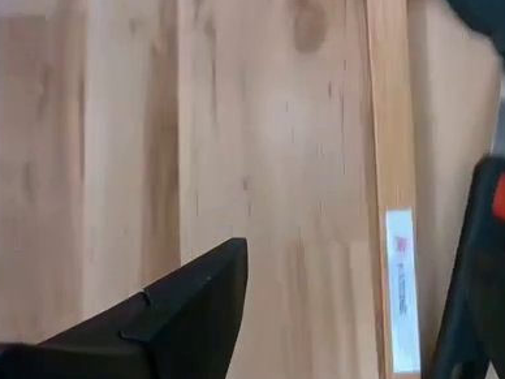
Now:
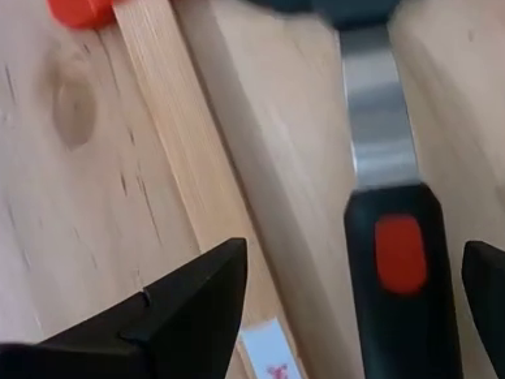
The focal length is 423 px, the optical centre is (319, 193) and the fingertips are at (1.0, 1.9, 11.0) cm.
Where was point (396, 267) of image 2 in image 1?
[504, 203]
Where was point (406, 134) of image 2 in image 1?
out of view
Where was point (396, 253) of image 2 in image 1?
out of view
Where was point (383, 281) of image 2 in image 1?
[494, 208]
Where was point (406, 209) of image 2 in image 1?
out of view
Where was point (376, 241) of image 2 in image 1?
[497, 185]
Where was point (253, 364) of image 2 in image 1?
[387, 231]
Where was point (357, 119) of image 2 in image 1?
[502, 115]
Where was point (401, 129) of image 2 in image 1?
out of view
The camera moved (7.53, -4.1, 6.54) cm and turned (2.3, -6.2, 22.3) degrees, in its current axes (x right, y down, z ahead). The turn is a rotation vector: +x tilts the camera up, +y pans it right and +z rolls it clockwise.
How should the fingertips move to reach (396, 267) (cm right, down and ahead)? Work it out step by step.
Match in image 1: (504, 203)
Lens distortion: small
Corrected for the turn = (504, 203) rotated by (-2.3, 6.2, -22.3) degrees = (552, 137)
Parallax in x = 552 - 396 = 156 px
Pixels from centre = 552 - 319 = 233 px
Depth = (focal length * move right - pixels from centre * move ahead) / parallax = (423 * 7.53 - 233 * 6.54) / 156 = (3185.19 - 1523.82) / 156 = 1661.37 / 156 = 10.6 cm
Right of the camera = (x - centre x) * depth / focal length = (396 - 319) * 10.6 / 423 = 1.9 cm
Down from the camera = (y - centre y) * depth / focal length = (267 - 193) * 10.6 / 423 = 1.9 cm
Offset = (right, down, depth) - fingertips = (1.9, 1.9, 10.6) - (1.0, 1.9, 11.0) = (0.9, 0.0, -0.4) cm
Would the fingertips close on that exact spot? yes
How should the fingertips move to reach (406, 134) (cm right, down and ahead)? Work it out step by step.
Match in image 1: out of view, so can't triangulate
Depth by eye ≈ 12.2 cm
Right of the camera = (x - centre x) * depth / focal length = (406 - 319) * 12.2 / 423 = 2.5 cm
Down from the camera = (y - centre y) * depth / focal length = (134 - 193) * 12.2 / 423 = -1.7 cm
Offset = (right, down, depth) - fingertips = (2.5, -1.7, 12.2) - (1.0, 1.9, 11.0) = (1.5, -3.6, 1.2) cm
Would the fingertips close on that exact spot? no
